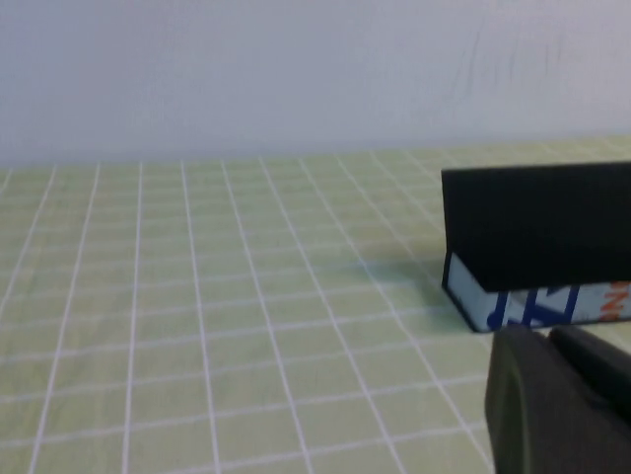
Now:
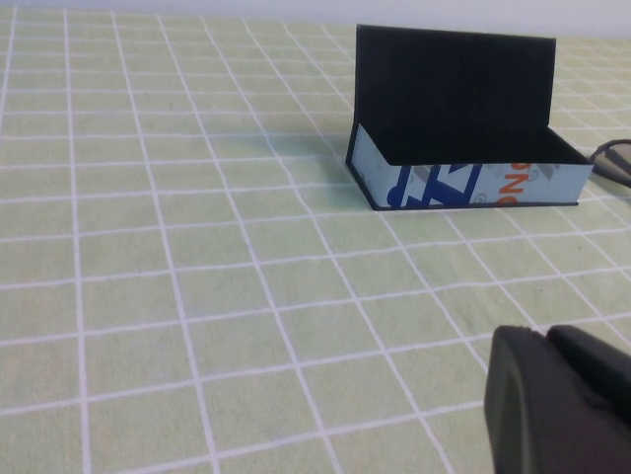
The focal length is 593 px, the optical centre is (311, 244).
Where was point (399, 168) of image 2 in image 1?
[496, 294]
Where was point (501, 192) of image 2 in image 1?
[602, 309]
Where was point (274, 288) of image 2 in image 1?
[386, 418]
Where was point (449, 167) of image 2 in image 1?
[546, 290]
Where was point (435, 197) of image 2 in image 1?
[535, 318]
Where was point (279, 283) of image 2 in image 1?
[390, 413]
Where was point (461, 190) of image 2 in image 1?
[562, 310]
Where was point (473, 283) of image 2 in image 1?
hidden
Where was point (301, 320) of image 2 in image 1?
[414, 450]
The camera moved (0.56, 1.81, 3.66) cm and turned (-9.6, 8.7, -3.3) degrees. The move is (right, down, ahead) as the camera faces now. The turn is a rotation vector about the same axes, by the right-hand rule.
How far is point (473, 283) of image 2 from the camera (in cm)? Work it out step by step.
In image 1: hidden, so can't triangulate
Depth ≈ 34.6 cm
